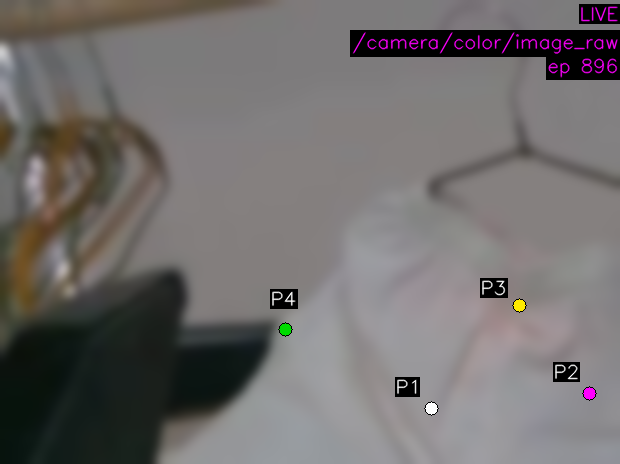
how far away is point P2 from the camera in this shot ~44.3 cm
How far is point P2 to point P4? ~17.4 cm
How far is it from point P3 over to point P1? ~7.2 cm
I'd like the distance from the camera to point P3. ~46.3 cm
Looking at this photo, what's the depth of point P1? ~45.6 cm
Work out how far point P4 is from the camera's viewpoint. ~51.5 cm
